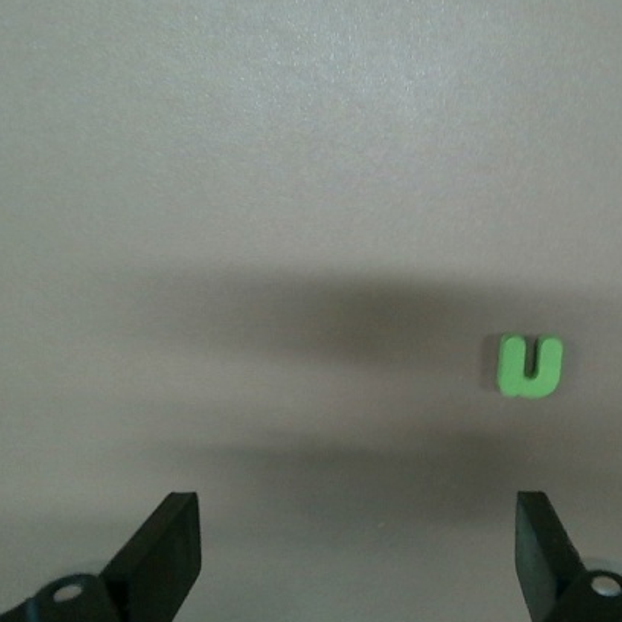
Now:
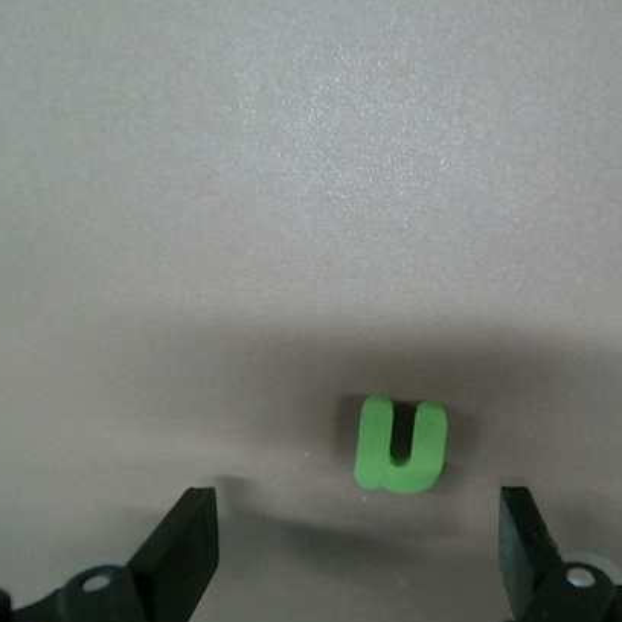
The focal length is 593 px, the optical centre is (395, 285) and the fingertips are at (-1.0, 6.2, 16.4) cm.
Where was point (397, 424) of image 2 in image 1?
[527, 351]
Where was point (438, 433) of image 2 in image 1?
[556, 356]
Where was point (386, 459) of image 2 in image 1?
[521, 376]
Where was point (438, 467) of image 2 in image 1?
[556, 379]
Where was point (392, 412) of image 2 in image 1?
[524, 343]
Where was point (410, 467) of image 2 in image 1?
[538, 380]
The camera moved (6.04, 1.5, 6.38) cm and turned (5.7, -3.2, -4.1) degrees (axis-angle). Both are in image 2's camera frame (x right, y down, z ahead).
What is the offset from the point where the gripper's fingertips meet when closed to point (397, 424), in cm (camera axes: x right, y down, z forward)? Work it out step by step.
In image 1: (527, 351)
Lens distortion: small
Corrected for the turn = (527, 351) rotated by (-5.7, 3.2, 4.1) degrees = (557, 424)
Shift in x = 557 − 397 = 160 px
Pixels from centre = 557 − 395 = 162 px
Depth = (focal length × move right − pixels from centre × move ahead) ÷ shift = (593 × 6.04 − 162 × 6.38) ÷ 160 = (3581.72 − 1033.56) ÷ 160 = 2548.16 ÷ 160 = 15.9 cm
Right of the camera = (x − centre x) × depth ÷ focal length = (397 − 395) × 15.9 ÷ 593 = 0.1 cm
Down from the camera = (y − centre y) × depth ÷ focal length = (424 − 285) × 15.9 ÷ 593 = 3.7 cm
From the fingertips = (right, down, depth) − fingertips = (0.1, 3.7, 15.9) − (-1.0, 6.2, 16.4) = (1.1, -2.5, -0.5) cm
Between the fingers? no
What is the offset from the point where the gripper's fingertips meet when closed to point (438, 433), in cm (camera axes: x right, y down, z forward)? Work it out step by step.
In image 1: (556, 356)
Lens distortion: small
Corrected for the turn = (556, 356) rotated by (-5.7, 3.2, 4.1) degrees = (588, 432)
Shift in x = 588 − 438 = 150 px
Pixels from centre = 588 − 395 = 193 px
Depth = (focal length × move right − pixels from centre × move ahead) ÷ shift = (593 × 6.04 − 193 × 6.38) ÷ 150 = (3581.72 − 1231.34) ÷ 150 = 2350.38 ÷ 150 = 15.7 cm
Right of the camera = (x − centre x) × depth ÷ focal length = (438 − 395) × 15.7 ÷ 593 = 1.1 cm
Down from the camera = (y − centre y) × depth ÷ focal length = (433 − 285) × 15.7 ÷ 593 = 3.9 cm
From the fingertips = (right, down, depth) − fingertips = (1.1, 3.9, 15.7) − (-1.0, 6.2, 16.4) = (2.1, -2.3, -0.7) cm
Between the fingers? no
